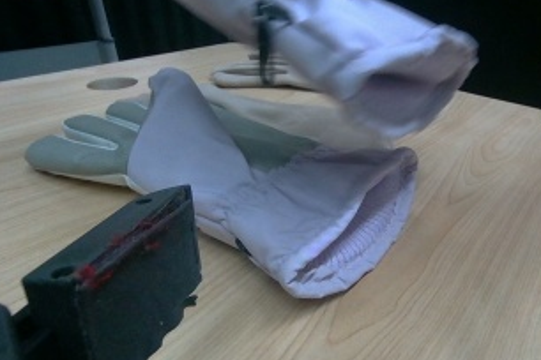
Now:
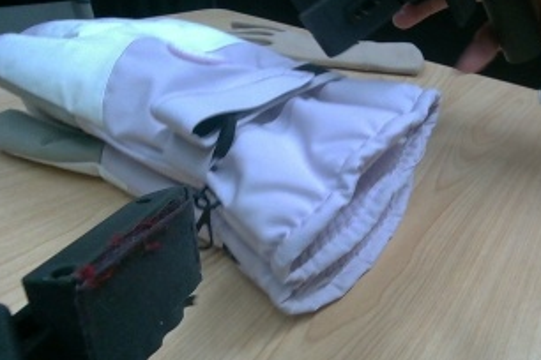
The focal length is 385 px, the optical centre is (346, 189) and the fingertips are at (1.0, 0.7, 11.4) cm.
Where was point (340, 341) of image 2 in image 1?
[359, 343]
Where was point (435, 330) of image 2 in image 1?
[451, 333]
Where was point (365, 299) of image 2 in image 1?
[382, 305]
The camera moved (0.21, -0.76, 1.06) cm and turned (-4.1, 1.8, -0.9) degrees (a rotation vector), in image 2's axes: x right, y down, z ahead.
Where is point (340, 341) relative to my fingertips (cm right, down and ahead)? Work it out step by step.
In image 1: (359, 343)
Lens distortion: small
Without the rotation = (359, 343) rotated by (4.1, -1.8, 0.9) degrees = (345, 312)
Disparity in y = 312 - 341 = -29 px
Pixels from centre = 312 - 189 = 123 px
Depth = (focal length * move down - pixels from centre * move ahead) / disparity = (385 * (-0.76) - 123 * 1.06) / (-29) = (-292.6 - 130.38) / (-29) = -422.98 / (-29) = 14.6 cm
Right of the camera = (x - centre x) * depth / focal length = (340 - 346) * 14.6 / 385 = -0.2 cm
Down from the camera = (y - centre y) * depth / focal length = (341 - 189) * 14.6 / 385 = 5.8 cm
From the fingertips = (right, down, depth) - fingertips = (-0.2, 5.8, 14.6) - (1.0, 0.7, 11.4) = (-1.2, 5.1, 3.2) cm
Between the fingers? no
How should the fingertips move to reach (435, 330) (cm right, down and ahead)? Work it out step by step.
In image 1: (451, 333)
Lens distortion: small
Without the rotation = (451, 333) rotated by (4.1, -1.8, 0.9) degrees = (434, 303)
Disparity in y = 303 - 330 = -27 px
Pixels from centre = 303 - 189 = 114 px
Depth = (focal length * move down - pixels from centre * move ahead) / disparity = (385 * (-0.76) - 114 * 1.06) / (-27) = (-292.6 - 120.84) / (-27) = -413.44 / (-27) = 15.3 cm
Right of the camera = (x - centre x) * depth / focal length = (435 - 346) * 15.3 / 385 = 3.5 cm
Down from the camera = (y - centre y) * depth / focal length = (330 - 189) * 15.3 / 385 = 5.6 cm
From the fingertips = (right, down, depth) - fingertips = (3.5, 5.6, 15.3) - (1.0, 0.7, 11.4) = (2.5, 4.9, 3.9) cm
Between the fingers? no
